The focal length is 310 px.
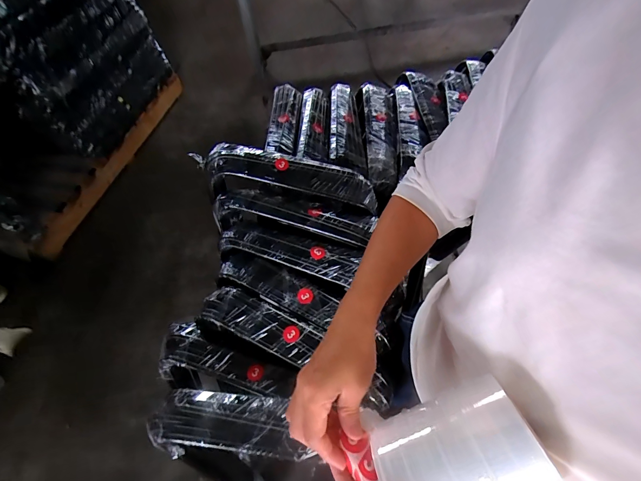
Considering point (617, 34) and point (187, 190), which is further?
point (187, 190)

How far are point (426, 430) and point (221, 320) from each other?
1.165ft

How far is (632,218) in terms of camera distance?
14.5 centimetres

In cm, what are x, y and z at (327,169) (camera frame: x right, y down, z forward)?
(1.4, -13.3, 58.9)

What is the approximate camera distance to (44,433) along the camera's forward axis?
3.772 feet

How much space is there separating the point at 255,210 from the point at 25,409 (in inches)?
53.39

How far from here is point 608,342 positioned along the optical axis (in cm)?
15.7

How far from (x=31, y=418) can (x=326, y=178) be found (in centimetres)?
146.3

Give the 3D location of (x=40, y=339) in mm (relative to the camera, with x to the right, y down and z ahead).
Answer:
(-1144, 406, 1275)

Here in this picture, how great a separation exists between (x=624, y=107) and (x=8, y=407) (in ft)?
5.869

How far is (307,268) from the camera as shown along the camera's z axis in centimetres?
52.2

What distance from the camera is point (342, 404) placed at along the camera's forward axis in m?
0.271

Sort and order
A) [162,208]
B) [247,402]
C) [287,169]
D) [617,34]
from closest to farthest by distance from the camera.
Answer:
[617,34], [247,402], [287,169], [162,208]

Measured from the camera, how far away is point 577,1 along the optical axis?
6.63 inches

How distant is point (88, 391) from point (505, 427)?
5.046ft

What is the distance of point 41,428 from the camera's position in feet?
3.797

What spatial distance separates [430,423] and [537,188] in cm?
17.7

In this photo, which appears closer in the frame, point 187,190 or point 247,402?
point 247,402

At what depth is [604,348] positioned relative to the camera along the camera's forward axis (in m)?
0.159

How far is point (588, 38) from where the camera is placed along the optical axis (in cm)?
16.0

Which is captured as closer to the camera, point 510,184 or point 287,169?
point 510,184

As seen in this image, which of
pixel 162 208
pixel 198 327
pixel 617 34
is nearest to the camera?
pixel 617 34

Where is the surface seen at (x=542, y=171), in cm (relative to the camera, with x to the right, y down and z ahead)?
(12.7, -3.9, 17.8)
